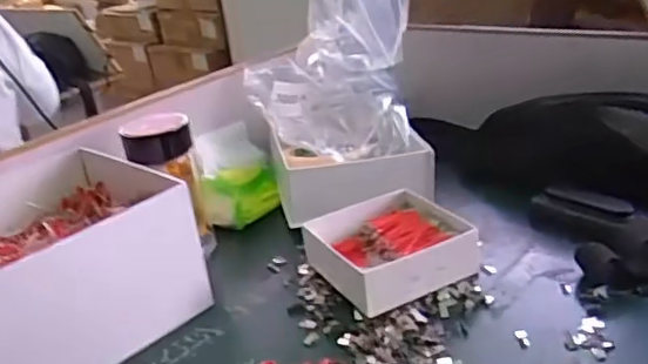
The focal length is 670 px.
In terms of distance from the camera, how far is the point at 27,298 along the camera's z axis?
1.548ft

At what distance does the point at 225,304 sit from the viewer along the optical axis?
1.935 ft

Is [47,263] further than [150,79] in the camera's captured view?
No

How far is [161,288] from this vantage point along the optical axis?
55.5 centimetres

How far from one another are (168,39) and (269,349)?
2.296 m

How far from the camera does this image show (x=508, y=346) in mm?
491

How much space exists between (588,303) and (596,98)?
0.824ft

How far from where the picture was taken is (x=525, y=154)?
2.238 ft

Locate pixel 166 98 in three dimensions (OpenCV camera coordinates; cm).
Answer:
(-17.8, -9.4, 75.7)

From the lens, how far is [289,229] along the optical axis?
2.253 ft

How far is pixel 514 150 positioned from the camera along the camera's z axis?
0.689m

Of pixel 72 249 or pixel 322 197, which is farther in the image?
pixel 322 197

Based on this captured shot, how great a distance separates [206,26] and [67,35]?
3.256 feet

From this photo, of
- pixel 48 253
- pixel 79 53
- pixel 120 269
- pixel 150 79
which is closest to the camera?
pixel 48 253

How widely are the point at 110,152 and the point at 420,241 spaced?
1.029 feet

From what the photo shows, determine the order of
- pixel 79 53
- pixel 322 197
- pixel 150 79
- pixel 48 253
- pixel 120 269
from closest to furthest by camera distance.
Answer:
pixel 48 253
pixel 120 269
pixel 322 197
pixel 79 53
pixel 150 79

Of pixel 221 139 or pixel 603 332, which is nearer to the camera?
pixel 603 332

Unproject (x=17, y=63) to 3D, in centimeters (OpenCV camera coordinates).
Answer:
(-48.9, -18.8, 107.3)

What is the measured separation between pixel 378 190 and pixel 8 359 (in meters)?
0.367

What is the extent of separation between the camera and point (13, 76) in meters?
1.056

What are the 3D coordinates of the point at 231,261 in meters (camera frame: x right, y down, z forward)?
(-0.091, 0.078, 0.666)

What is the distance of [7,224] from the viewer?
0.619m

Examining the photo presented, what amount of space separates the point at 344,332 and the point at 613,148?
1.032 feet
